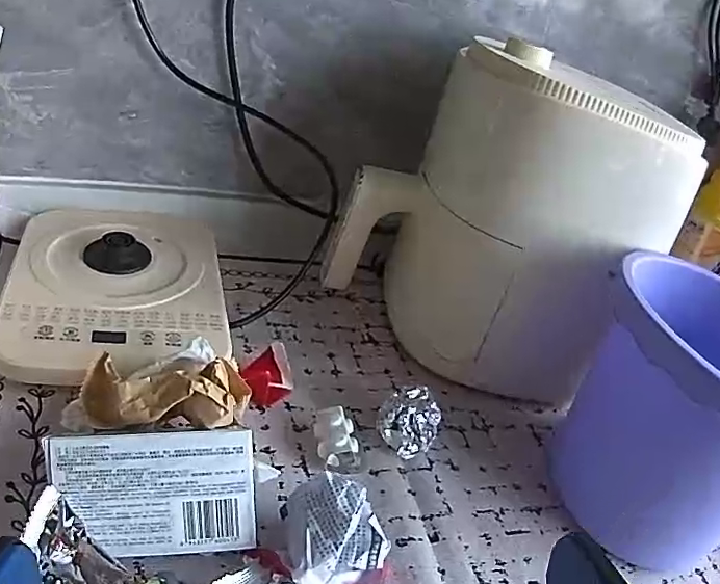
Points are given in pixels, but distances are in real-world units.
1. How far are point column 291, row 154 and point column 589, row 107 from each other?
11.5 inches.
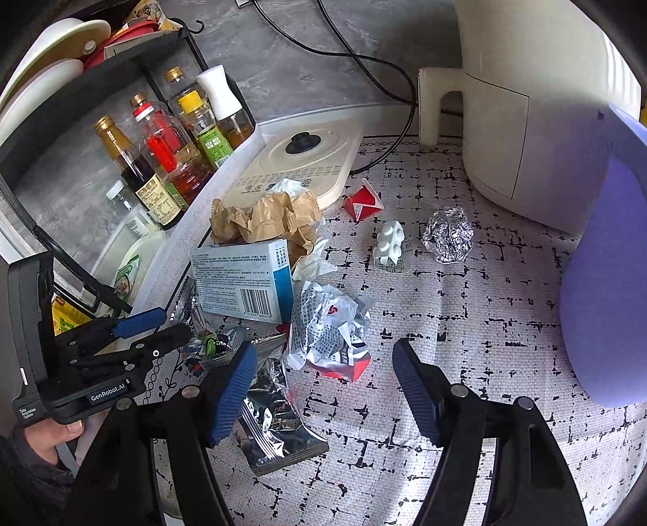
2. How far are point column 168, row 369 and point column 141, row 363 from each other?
4.4 inches.
